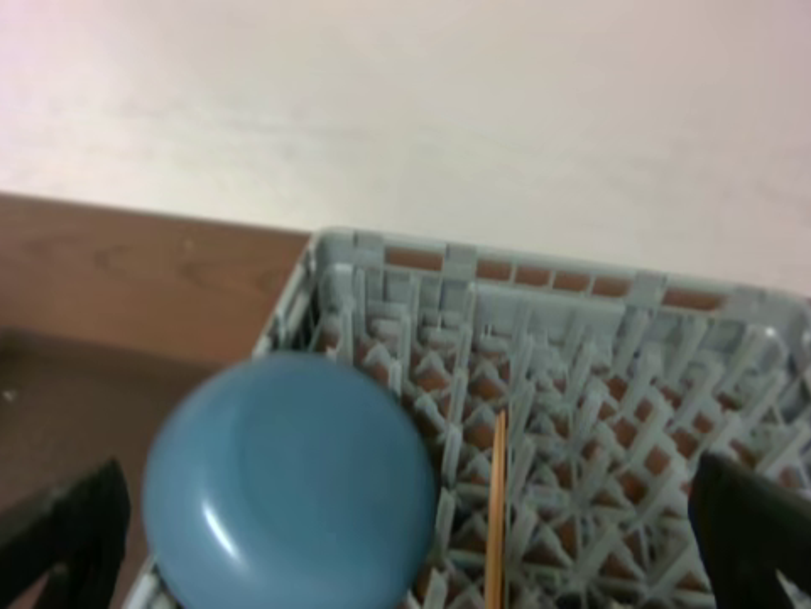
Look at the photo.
Input: Tell me the sideways offset of the blue plate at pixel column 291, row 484 relative to the end effector. (Unit: cm)
Output: 7.2 left
Input: Measured only along the gripper's pointing direction, how far away from the fingertips is the blue plate? (Unit: cm)
Output: 17.6
